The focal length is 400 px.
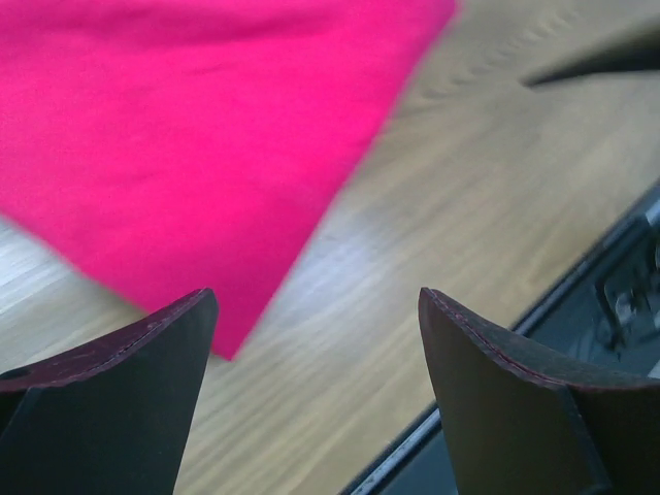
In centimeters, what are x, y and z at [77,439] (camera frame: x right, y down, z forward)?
(-4.6, 3.3, 7.1)

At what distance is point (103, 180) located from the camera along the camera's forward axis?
0.197m

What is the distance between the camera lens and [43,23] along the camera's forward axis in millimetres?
189

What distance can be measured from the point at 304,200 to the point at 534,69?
0.795 ft

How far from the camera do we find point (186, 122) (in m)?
0.215

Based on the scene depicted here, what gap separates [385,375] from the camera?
263mm

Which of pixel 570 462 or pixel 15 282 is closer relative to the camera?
pixel 570 462

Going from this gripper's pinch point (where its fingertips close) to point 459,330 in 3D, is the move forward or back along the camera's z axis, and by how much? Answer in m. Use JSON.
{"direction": "back", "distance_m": 0.042}

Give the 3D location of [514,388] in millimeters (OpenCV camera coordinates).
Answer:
(34, 26, 76)

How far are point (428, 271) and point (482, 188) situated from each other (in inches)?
3.20

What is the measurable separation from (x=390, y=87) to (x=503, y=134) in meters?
0.108

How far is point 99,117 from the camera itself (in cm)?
19.7

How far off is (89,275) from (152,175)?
2.28 inches

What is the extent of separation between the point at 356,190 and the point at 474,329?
0.169 m

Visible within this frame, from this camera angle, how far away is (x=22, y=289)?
7.17 inches

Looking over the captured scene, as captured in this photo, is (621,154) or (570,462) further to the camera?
(621,154)

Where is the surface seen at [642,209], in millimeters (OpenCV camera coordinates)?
(308, -43, 397)

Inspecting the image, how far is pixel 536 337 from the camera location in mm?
326

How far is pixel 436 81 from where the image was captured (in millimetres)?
290

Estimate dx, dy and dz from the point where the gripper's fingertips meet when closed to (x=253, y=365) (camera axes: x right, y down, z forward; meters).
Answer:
(-0.039, 0.047, 0.077)

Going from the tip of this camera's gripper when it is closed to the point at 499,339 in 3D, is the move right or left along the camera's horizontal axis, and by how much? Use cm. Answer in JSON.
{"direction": "right", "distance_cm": 4.5}

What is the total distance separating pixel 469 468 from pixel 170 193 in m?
0.183

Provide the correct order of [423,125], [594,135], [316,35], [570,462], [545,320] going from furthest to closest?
[594,135] > [545,320] > [423,125] > [316,35] > [570,462]

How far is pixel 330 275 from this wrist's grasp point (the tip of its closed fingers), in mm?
99

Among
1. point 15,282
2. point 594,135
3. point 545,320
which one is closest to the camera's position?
point 15,282

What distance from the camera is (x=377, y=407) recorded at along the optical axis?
26.0 cm

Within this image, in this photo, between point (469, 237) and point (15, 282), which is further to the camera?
point (469, 237)
